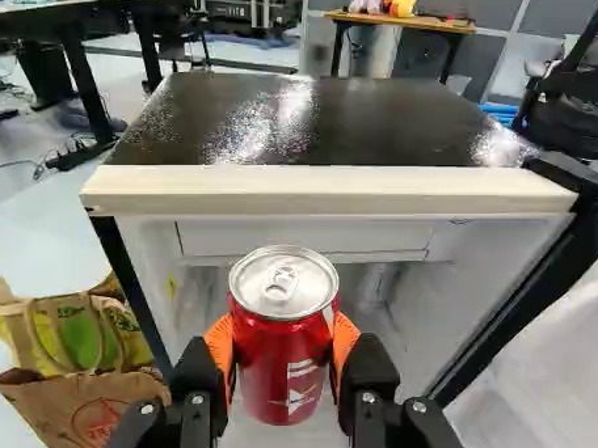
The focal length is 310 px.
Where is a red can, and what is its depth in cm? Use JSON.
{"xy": [281, 377], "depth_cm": 18.5}
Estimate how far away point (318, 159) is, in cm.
30.9
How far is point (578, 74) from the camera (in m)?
1.329
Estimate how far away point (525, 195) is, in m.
0.277
